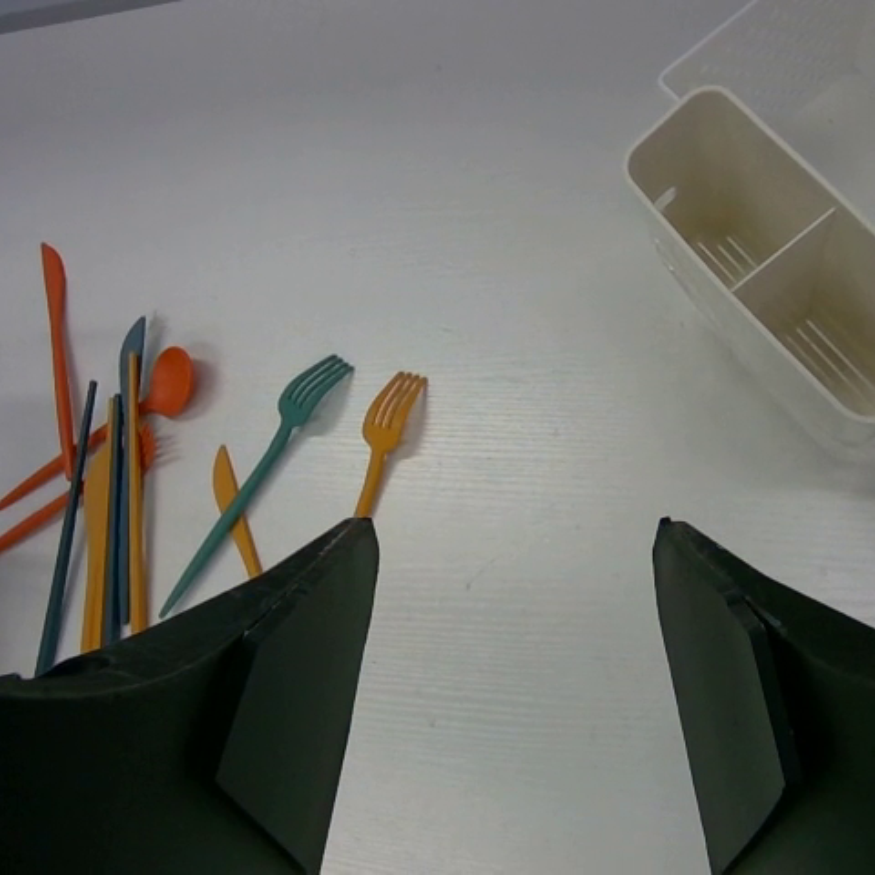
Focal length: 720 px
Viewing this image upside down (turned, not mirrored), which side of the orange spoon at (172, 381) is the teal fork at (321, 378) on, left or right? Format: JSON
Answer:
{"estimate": "left"}
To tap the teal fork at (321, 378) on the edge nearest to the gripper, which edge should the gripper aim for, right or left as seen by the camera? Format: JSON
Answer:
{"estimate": "right"}
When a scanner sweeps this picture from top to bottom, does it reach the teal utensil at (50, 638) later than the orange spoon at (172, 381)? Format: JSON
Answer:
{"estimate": "yes"}
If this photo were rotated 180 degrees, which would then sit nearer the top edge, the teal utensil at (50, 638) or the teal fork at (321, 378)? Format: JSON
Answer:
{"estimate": "the teal utensil"}
